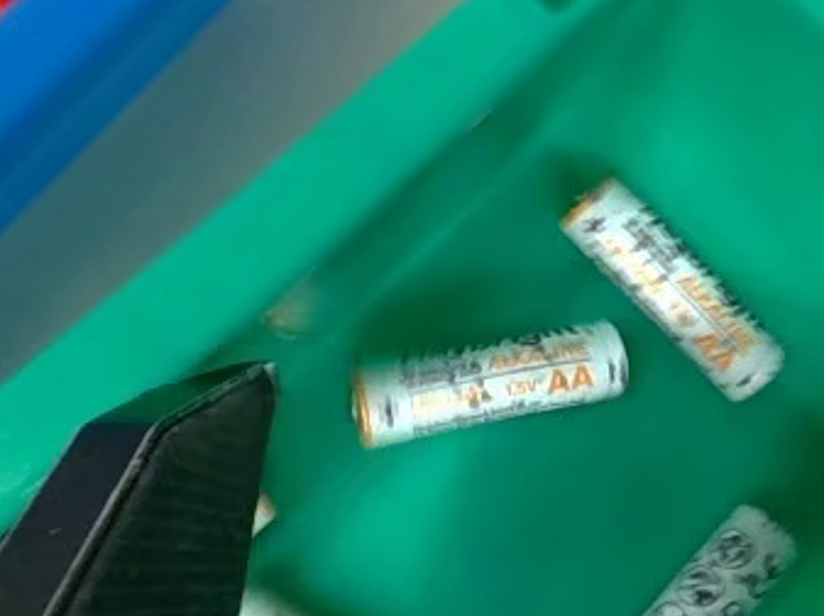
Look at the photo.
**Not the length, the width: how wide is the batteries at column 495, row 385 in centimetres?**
roughly 1.4 cm

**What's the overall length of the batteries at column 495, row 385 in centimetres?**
roughly 5.7 cm

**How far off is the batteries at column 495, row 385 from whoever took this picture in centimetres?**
roughly 18.9 cm

